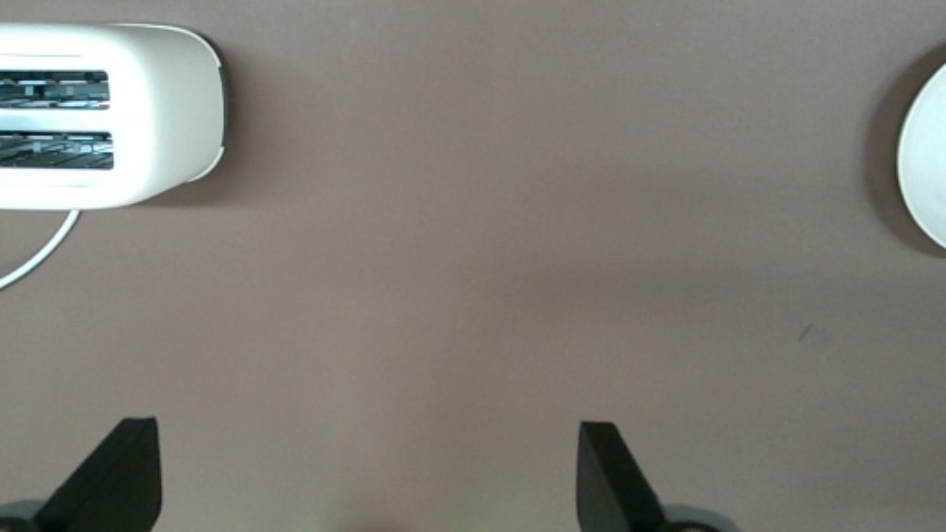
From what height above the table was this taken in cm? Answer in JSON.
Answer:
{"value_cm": 63.3}
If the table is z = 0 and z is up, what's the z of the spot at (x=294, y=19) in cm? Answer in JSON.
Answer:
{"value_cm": 0.0}
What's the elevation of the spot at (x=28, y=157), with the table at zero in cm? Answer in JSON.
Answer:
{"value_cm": 13.4}
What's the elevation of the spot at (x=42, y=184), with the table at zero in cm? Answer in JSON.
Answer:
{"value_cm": 15.4}
